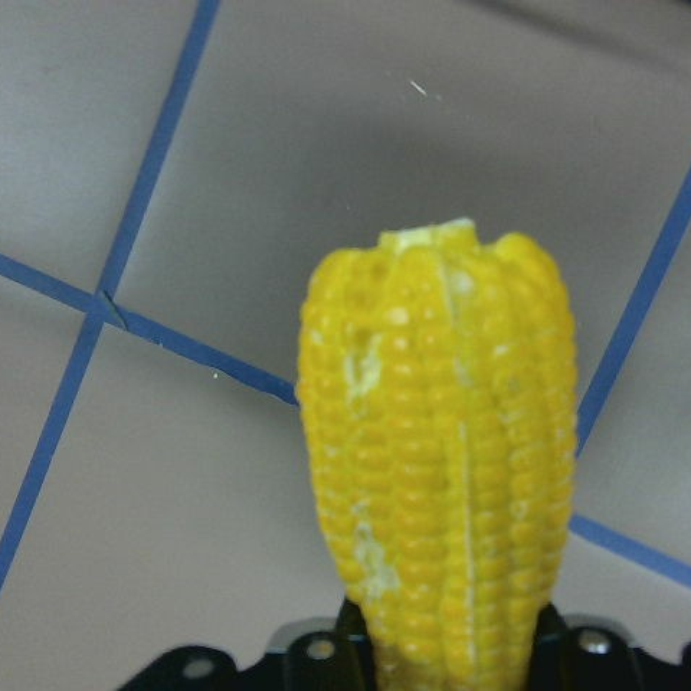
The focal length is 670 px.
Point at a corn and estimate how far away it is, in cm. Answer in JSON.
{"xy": [436, 370], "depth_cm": 11.6}
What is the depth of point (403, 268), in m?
0.121
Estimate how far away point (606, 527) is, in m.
0.333
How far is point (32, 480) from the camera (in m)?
0.352
